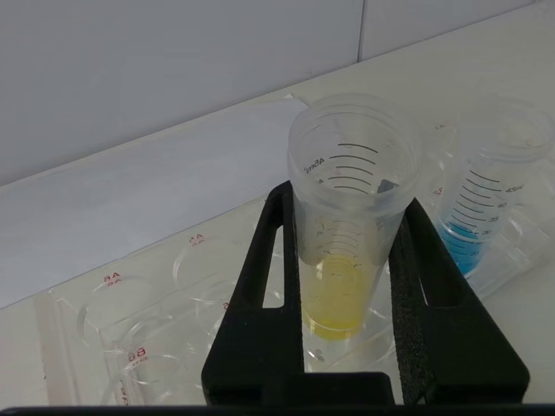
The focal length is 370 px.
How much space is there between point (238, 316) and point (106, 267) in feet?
0.64

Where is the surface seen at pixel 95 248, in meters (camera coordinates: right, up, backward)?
(-0.118, -0.027, -0.254)

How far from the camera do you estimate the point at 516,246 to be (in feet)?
0.77

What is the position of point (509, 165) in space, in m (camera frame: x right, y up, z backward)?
(0.084, 0.015, -0.128)

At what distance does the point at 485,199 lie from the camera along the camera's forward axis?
14.2cm

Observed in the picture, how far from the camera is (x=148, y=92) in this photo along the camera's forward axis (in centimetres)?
30.9

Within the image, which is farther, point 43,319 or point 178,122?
point 178,122

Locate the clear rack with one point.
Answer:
(133, 323)

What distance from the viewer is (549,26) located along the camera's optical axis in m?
0.42

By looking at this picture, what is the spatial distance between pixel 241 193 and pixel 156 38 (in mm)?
133

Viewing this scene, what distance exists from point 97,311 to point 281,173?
0.15 m

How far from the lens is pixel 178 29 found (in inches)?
11.28

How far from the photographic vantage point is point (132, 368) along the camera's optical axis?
0.20 meters

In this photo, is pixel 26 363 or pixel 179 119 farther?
pixel 179 119

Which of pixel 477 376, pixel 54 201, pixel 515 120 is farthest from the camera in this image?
pixel 515 120

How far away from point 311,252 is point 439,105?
28.7cm

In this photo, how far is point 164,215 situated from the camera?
269 millimetres

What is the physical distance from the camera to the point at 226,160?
30.1 cm
